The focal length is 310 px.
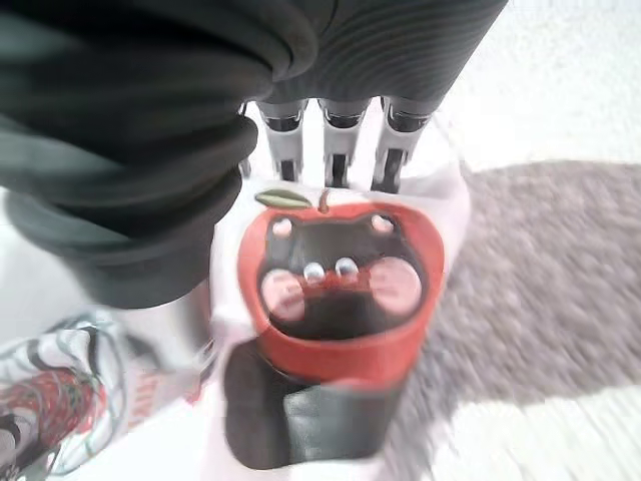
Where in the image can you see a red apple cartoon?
(336, 276)

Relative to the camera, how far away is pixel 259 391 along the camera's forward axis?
0.364 ft

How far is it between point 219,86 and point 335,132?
0.074 metres

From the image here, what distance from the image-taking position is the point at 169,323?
0.082m

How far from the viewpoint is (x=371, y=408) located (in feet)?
0.318

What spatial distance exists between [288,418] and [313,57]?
99 mm

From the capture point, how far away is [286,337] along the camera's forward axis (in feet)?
0.341

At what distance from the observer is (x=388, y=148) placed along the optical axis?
0.120 meters

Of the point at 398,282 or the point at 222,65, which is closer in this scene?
the point at 222,65

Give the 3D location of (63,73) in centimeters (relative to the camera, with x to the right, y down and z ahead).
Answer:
(-2.9, -2.2, 3.8)

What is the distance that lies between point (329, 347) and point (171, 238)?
0.059 meters

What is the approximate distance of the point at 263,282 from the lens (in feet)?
0.361

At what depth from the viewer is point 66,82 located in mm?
38

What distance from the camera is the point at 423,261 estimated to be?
0.346 feet

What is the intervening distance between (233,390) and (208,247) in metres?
0.062

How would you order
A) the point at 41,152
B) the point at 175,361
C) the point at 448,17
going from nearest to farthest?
the point at 41,152 < the point at 448,17 < the point at 175,361

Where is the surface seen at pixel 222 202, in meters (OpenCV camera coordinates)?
(-0.017, -0.011, 0.067)

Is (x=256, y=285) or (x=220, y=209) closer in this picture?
(x=220, y=209)
